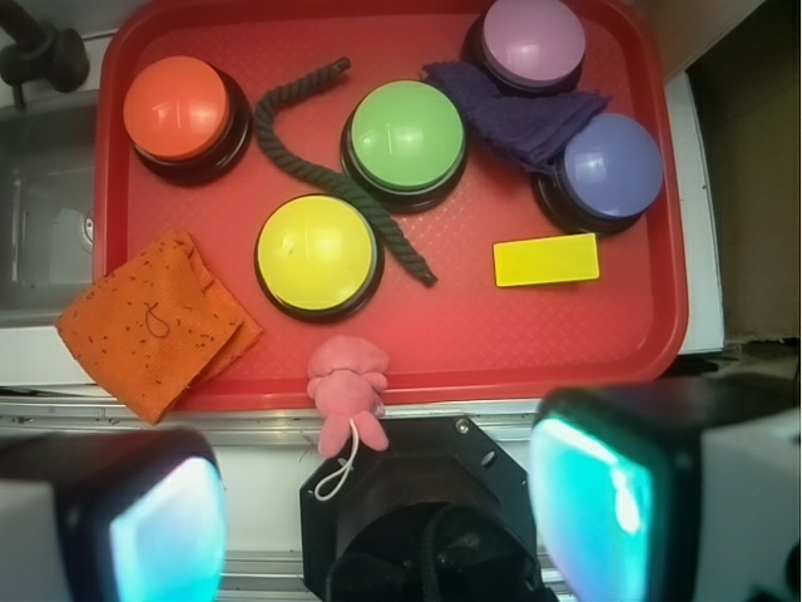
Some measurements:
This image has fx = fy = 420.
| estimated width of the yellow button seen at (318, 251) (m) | 0.080 |
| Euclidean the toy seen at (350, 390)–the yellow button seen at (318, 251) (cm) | 8.7 |
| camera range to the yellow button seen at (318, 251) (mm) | 257 |
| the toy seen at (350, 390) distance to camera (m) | 0.241 |
